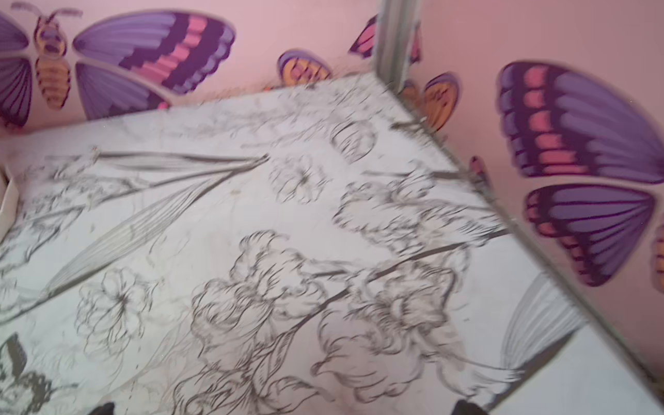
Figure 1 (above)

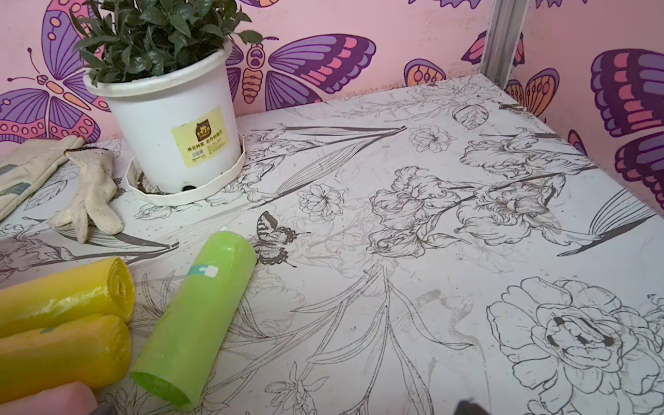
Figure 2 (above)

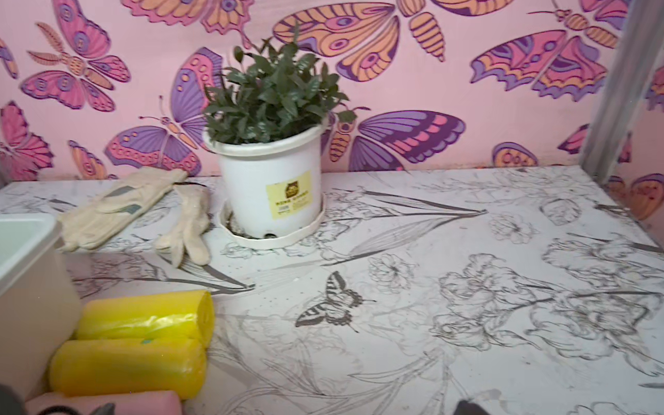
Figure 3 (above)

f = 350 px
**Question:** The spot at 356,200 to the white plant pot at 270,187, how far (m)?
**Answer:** roughly 0.174 metres

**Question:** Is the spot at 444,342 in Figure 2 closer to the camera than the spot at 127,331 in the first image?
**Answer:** no

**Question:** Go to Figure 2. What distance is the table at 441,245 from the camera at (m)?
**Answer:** roughly 0.343 metres

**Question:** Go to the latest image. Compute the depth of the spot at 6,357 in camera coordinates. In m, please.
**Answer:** roughly 0.239 metres

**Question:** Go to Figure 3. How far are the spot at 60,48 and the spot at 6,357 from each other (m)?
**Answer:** roughly 0.573 metres

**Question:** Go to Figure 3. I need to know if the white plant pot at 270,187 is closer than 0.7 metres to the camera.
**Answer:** yes

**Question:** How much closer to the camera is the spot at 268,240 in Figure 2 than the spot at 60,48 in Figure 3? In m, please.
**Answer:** 0.233 metres

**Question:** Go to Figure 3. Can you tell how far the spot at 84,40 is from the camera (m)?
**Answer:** roughly 0.584 metres

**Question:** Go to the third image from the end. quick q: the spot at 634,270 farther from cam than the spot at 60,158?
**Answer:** no

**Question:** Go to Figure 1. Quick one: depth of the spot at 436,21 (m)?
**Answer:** roughly 0.411 metres

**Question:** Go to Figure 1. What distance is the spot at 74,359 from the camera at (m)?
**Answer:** roughly 0.192 metres

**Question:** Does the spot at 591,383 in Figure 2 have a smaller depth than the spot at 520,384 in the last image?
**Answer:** yes

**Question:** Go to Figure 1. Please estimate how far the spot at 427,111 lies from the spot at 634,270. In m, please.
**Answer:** roughly 0.258 metres

